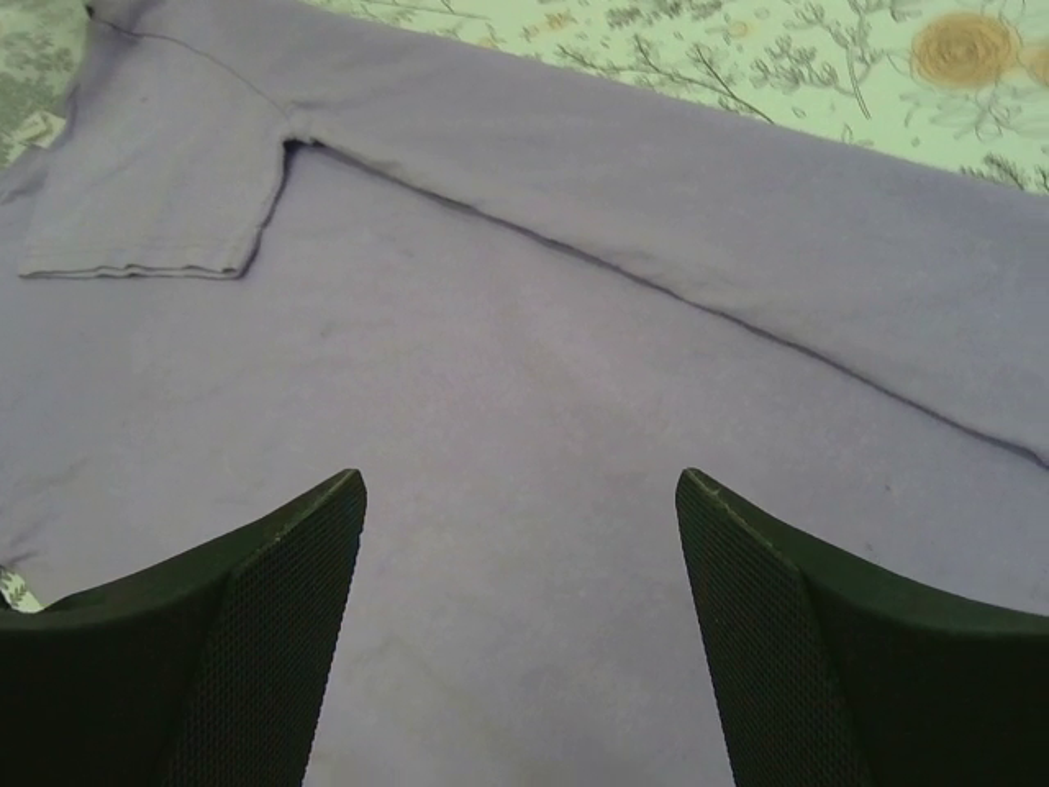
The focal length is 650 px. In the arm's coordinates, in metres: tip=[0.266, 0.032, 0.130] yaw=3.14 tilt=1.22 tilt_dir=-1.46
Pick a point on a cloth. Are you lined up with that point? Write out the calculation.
Cloth: at (522, 397)
Going straight down, the gripper lands at: (609, 540)
Offset right in the picture ≈ -0.036 m
Offset up in the picture ≈ 0.063 m
Picture right, in the arm's axes = (cos(yaw), sin(yaw)) = (cos(3.14), sin(3.14)) = (-1.000, 0.002)
Picture up, in the arm's axes = (-sin(yaw), cos(yaw)) = (-0.002, -1.000)
Move = offset right × picture right + offset up × picture up = -0.036 × (-1.000, 0.002) + 0.063 × (-0.002, -1.000) = (0.036, -0.063) m
Target = tip + move = (0.266, 0.032) + (0.036, -0.063) = (0.302, -0.031) m
Length of the move = √(0.036² + (-0.063)²) = 0.073 m
Lined up (within 0.02 m)? 0.073 ≥ 0.02, so no
